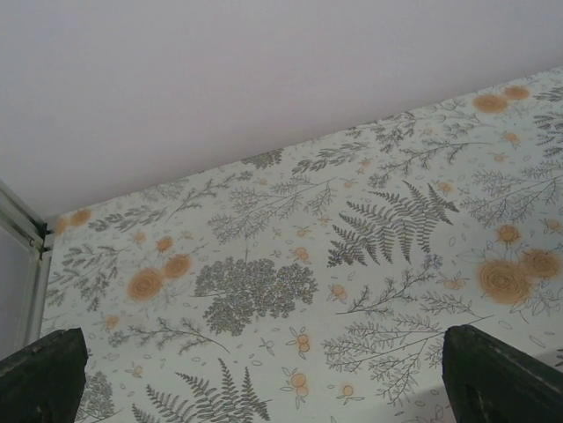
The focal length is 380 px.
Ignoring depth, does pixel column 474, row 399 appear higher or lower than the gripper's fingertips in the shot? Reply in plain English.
In the shot, pixel column 474, row 399 appears lower than the gripper's fingertips.
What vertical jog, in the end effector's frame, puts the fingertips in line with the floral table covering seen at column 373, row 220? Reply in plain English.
The gripper should go 0.117 metres down.
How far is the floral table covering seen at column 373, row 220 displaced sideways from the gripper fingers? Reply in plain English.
About 0.126 metres to the right, I think.
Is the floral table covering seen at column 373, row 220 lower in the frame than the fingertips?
No.
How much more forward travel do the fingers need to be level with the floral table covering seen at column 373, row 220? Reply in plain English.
0.309 metres in the pointing direction.
